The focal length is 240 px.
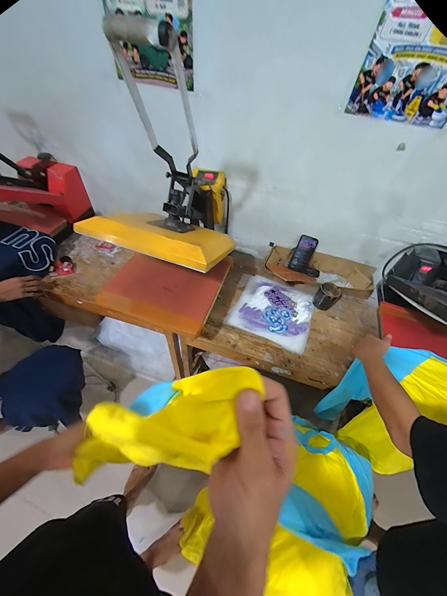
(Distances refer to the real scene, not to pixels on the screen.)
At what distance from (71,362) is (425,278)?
5.206 feet

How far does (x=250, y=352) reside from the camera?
0.888m

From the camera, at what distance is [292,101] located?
1.101m

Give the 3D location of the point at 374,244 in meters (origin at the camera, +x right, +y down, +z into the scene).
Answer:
(0.650, -0.230, 1.021)

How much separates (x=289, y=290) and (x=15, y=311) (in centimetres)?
124.7

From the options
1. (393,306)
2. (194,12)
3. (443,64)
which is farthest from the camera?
(393,306)

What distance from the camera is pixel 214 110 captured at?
2.995 feet

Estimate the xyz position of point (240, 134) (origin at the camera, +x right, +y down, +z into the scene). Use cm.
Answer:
(7.5, -72.1, 105.0)

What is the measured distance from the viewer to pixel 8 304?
1030 millimetres

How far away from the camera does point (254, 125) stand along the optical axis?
3.477ft

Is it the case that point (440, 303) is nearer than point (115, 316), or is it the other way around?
point (440, 303)

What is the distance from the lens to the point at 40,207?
112.6 centimetres

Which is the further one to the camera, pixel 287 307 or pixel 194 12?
pixel 287 307

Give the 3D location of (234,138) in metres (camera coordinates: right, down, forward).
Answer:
(0.050, -0.702, 1.048)

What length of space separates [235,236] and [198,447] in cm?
105.7

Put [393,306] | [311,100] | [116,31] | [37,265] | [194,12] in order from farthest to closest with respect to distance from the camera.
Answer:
1. [311,100]
2. [37,265]
3. [393,306]
4. [194,12]
5. [116,31]

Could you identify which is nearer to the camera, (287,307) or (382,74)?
(382,74)

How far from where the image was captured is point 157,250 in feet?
1.951

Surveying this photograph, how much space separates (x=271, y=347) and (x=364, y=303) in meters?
0.532

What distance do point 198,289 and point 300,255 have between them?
539 mm

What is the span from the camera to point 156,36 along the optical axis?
15.58 inches

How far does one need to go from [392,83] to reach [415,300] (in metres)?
0.612

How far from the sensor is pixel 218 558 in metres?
0.212
